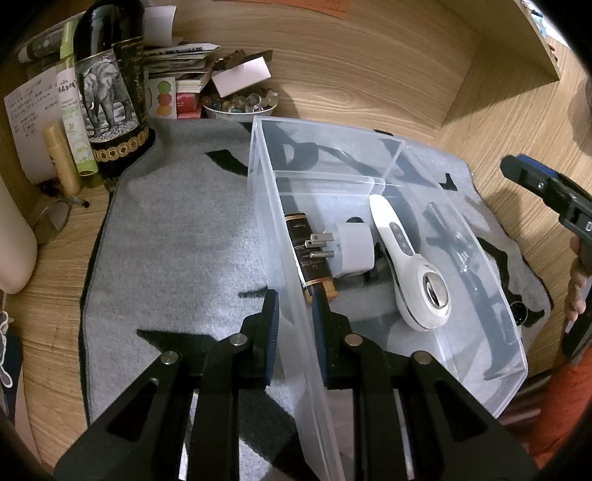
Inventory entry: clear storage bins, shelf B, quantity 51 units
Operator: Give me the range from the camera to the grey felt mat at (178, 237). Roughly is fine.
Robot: About 166mm.
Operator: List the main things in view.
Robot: Clear plastic bin, white plug adapter, white handheld device, dark bottle, grey cloth, gripper
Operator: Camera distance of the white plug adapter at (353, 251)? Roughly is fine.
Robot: About 153mm.
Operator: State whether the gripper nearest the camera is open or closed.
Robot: The gripper nearest the camera is open.
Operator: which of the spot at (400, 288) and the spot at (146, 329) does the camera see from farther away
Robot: The spot at (400, 288).
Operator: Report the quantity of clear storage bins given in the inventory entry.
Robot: The inventory entry gives a quantity of 51 units.
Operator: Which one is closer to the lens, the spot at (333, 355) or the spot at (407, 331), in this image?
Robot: The spot at (333, 355).
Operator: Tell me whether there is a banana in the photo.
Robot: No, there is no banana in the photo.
